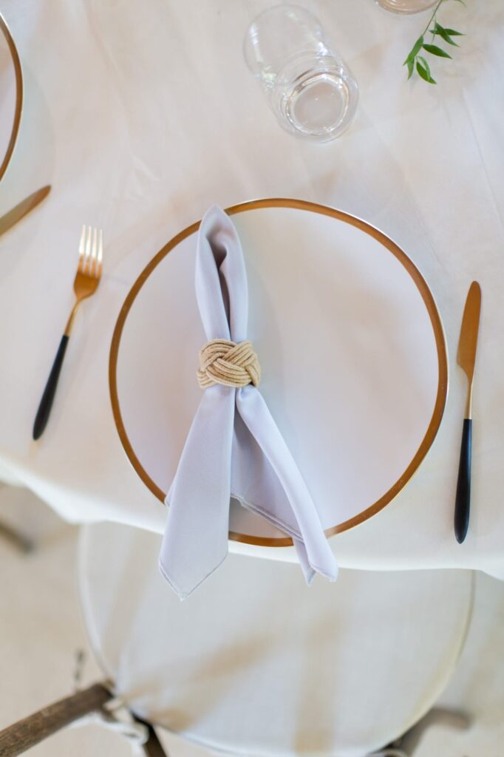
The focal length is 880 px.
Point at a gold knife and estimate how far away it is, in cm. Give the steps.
Location: (465, 445)
Edge pixels: (461, 542), (474, 282)
Size in pixels = √((474 - 461)² + (542 - 282)²) = 260 px
Real size ≈ 22.0 cm
Depth = focal length · real size / size in pixels = 880 · 22.0 / 260 = 74.5 cm
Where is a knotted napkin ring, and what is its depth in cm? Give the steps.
Location: (227, 364)
Edge pixels: (199, 364), (260, 367)
Size in pixels = √((260 - 199)² + (367 - 364)²) = 61 px
Real size ≈ 4.9 cm
Depth = focal length · real size / size in pixels = 880 · 4.9 / 61 = 70.7 cm
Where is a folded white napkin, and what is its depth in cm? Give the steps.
Location: (232, 443)
Edge pixels: (214, 207), (223, 558)
Size in pixels = √((223 - 214)² + (558 - 207)²) = 351 px
Real size ≈ 28.4 cm
Depth = focal length · real size / size in pixels = 880 · 28.4 / 351 = 71.2 cm
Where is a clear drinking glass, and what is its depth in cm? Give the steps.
Location: (301, 73)
Edge pixels: (264, 11), (338, 135)
Size in pixels = √((338 - 264)² + (135 - 11)²) = 144 px
Real size ≈ 13.3 cm
Depth = focal length · real size / size in pixels = 880 · 13.3 / 144 = 81.3 cm
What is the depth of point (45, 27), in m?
0.881
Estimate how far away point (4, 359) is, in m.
0.842
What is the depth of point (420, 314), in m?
0.733
